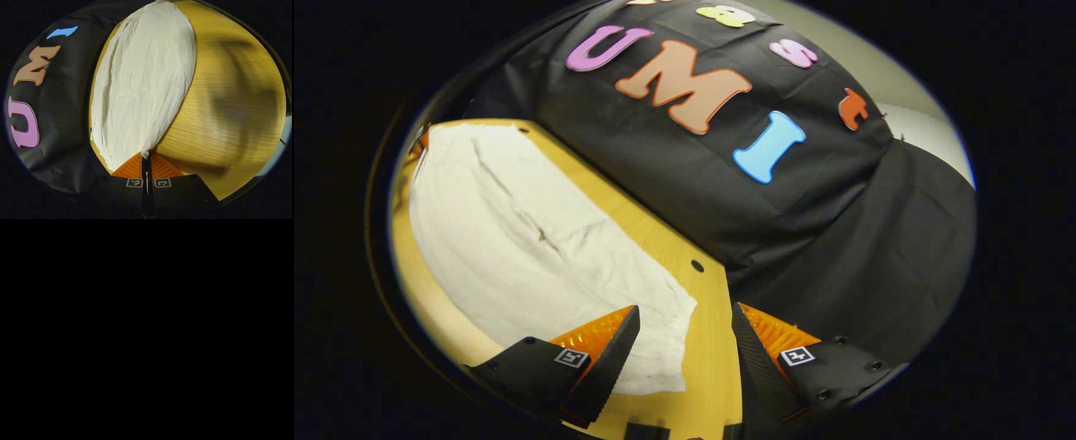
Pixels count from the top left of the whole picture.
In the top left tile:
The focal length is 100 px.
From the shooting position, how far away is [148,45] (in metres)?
0.137

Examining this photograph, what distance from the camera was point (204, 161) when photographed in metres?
0.077

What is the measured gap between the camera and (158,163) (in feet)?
0.323

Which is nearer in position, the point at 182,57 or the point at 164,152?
the point at 182,57

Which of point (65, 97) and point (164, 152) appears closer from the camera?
point (164, 152)

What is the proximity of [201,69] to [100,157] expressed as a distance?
1.662 feet

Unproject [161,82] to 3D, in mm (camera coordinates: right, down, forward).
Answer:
(20, -40, 118)

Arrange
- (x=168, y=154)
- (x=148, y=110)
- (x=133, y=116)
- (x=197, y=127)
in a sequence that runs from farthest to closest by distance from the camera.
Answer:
1. (x=133, y=116)
2. (x=148, y=110)
3. (x=168, y=154)
4. (x=197, y=127)

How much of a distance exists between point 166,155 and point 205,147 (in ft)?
0.183

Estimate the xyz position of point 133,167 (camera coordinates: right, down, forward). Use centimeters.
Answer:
(-1.4, 7.4, 9.0)

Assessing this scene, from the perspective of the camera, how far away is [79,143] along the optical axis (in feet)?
1.568

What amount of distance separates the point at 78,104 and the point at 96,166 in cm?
48.8

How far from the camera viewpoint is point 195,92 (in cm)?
9.1

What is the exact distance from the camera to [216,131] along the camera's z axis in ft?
0.236

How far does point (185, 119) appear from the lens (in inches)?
3.90

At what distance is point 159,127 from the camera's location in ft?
0.375

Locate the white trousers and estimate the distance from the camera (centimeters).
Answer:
[146,87], 13.9 centimeters

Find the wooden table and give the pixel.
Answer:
(227, 106)

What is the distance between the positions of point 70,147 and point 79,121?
19.4 cm
